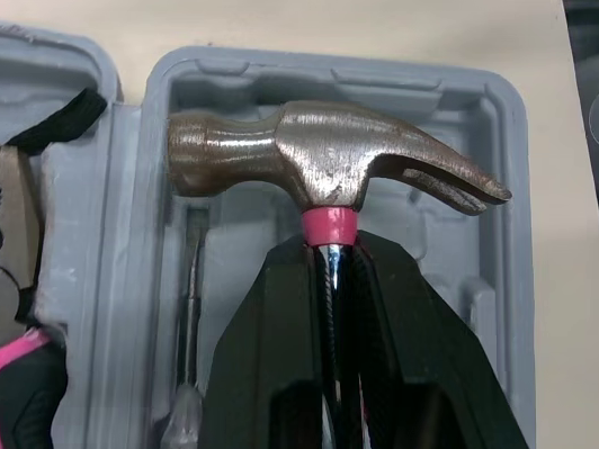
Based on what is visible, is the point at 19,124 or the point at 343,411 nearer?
the point at 343,411

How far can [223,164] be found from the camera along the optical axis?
0.094m

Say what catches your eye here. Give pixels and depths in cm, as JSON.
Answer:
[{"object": "hammer", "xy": [325, 156], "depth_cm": 9.4}]

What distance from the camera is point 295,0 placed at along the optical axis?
0.158 meters

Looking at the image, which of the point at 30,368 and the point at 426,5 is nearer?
the point at 30,368

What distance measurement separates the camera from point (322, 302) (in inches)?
3.48

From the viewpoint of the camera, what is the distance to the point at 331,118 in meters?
0.096

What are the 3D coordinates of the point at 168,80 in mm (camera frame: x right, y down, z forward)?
(-41, -44, 132)

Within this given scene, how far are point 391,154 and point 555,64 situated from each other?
0.110 meters

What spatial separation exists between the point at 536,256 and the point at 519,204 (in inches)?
0.93

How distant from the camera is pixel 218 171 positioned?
0.095 meters

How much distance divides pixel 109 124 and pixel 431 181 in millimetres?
97

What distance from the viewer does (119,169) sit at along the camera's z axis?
13.2 cm

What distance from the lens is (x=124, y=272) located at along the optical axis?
5.23 inches

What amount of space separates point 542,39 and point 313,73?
9.4 centimetres

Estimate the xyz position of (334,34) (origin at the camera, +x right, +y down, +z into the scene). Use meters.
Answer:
(0.013, -0.069, 0.157)

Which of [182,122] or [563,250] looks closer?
[182,122]

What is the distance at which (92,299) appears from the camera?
129 millimetres
